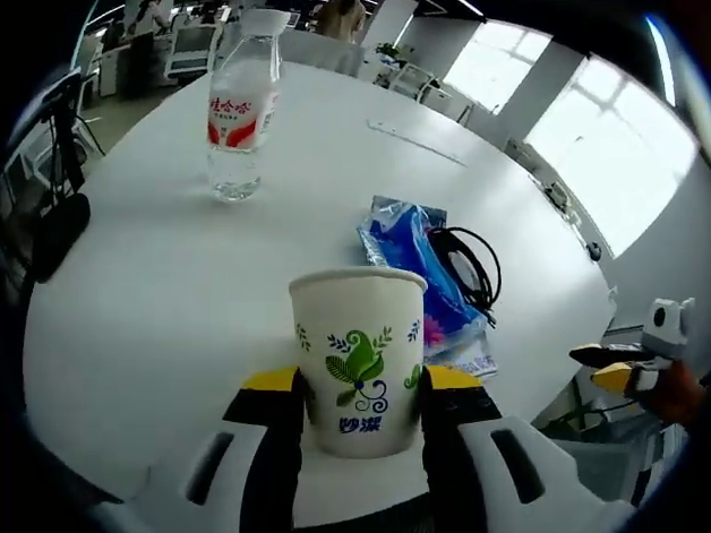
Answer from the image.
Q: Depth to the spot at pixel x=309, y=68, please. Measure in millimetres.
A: 670 millimetres
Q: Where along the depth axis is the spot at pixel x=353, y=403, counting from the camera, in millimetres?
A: 83 millimetres
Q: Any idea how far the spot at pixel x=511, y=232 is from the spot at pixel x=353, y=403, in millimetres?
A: 494 millimetres
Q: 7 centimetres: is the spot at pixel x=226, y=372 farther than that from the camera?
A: yep
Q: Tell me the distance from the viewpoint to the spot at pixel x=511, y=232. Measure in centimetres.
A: 43 centimetres
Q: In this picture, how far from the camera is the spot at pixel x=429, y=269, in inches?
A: 8 inches
